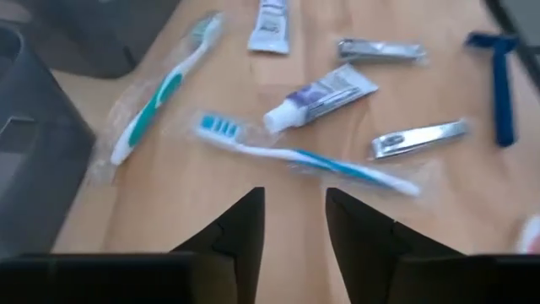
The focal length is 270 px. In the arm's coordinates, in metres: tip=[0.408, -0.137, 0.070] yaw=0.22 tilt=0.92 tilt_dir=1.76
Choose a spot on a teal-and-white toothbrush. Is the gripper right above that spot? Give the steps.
Teal-and-white toothbrush: pixel (159, 91)
Going straight down, the gripper lands at: (285, 246)
Offset right in the picture ~ -0.096 m
Offset up in the picture ~ 0.113 m
Picture right, in the arm's axes = (cos(yaw), sin(yaw)) = (cos(0.22), sin(0.22)) = (0.976, 0.218)
Picture up, in the arm's axes = (-sin(yaw), cos(yaw)) = (-0.218, 0.976)
Move = offset right * picture right + offset up * picture up = -0.096 * (0.976, 0.218) + 0.113 * (-0.218, 0.976) = (-0.118, 0.089) m
New position = tip + move = (0.408, -0.137) + (-0.118, 0.089) = (0.290, -0.048) m
Distance to move = sqrt((-0.118)**2 + 0.089**2) = 0.148 m
Lined up (within 0.02 m)? 0.148 >= 0.02, so no
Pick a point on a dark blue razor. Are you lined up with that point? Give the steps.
Dark blue razor: pixel (499, 80)
Going straight down, the gripper lands at: (285, 246)
Offset right in the picture ~ 0.180 m
Offset up in the picture ~ 0.129 m
Picture right, in the arm's axes = (cos(yaw), sin(yaw)) = (cos(0.22), sin(0.22)) = (0.976, 0.218)
Picture up, in the arm's axes = (-sin(yaw), cos(yaw)) = (-0.218, 0.976)
Move = offset right * picture right + offset up * picture up = 0.180 * (0.976, 0.218) + 0.129 * (-0.218, 0.976) = (0.148, 0.165) m
New position = tip + move = (0.408, -0.137) + (0.148, 0.165) = (0.556, 0.028) m
Distance to move = sqrt(0.148**2 + 0.165**2) = 0.222 m
Lined up (within 0.02 m)? 0.222 >= 0.02, so no
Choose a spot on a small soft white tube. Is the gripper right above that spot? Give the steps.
Small soft white tube: pixel (321, 97)
Going straight down, the gripper lands at: (285, 246)
Offset right in the picture ~ 0.028 m
Offset up in the picture ~ 0.101 m
Picture right, in the arm's axes = (cos(yaw), sin(yaw)) = (cos(0.22), sin(0.22)) = (0.976, 0.218)
Picture up, in the arm's axes = (-sin(yaw), cos(yaw)) = (-0.218, 0.976)
Move = offset right * picture right + offset up * picture up = 0.028 * (0.976, 0.218) + 0.101 * (-0.218, 0.976) = (0.005, 0.105) m
New position = tip + move = (0.408, -0.137) + (0.005, 0.105) = (0.413, -0.032) m
Distance to move = sqrt(0.005**2 + 0.105**2) = 0.105 m
Lined up (within 0.02 m)? 0.105 >= 0.02, so no
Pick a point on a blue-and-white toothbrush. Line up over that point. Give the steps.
Blue-and-white toothbrush: pixel (303, 157)
Going straight down, the gripper lands at: (285, 246)
Offset right in the picture ~ 0.013 m
Offset up in the picture ~ 0.055 m
Picture right, in the arm's axes = (cos(yaw), sin(yaw)) = (cos(0.22), sin(0.22)) = (0.976, 0.218)
Picture up, in the arm's axes = (-sin(yaw), cos(yaw)) = (-0.218, 0.976)
Move = offset right * picture right + offset up * picture up = 0.013 * (0.976, 0.218) + 0.055 * (-0.218, 0.976) = (0.001, 0.057) m
New position = tip + move = (0.408, -0.137) + (0.001, 0.057) = (0.409, -0.080) m
Distance to move = sqrt(0.001**2 + 0.057**2) = 0.057 m
Lined up already (within 0.02 m)? 0.057 >= 0.02, so no
